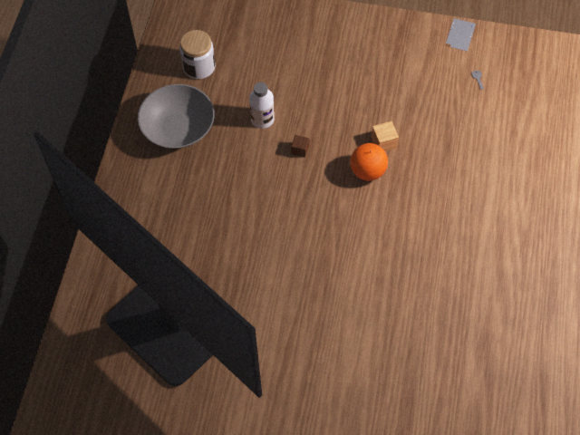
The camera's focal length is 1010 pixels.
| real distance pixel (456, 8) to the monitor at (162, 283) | 186 cm |
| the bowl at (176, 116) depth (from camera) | 229 cm |
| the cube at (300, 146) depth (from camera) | 221 cm |
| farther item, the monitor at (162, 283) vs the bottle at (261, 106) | the bottle |
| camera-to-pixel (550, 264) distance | 210 cm |
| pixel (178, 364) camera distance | 200 cm |
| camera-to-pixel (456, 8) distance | 330 cm |
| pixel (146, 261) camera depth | 178 cm |
